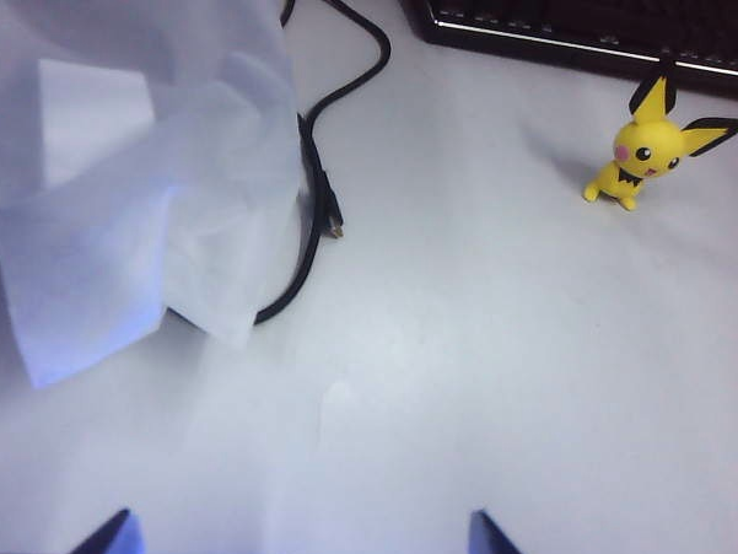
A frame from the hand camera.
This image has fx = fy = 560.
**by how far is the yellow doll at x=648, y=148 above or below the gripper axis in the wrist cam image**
up: 1.0 cm

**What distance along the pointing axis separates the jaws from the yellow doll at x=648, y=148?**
21.2 cm

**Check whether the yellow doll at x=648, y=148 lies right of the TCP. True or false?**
true

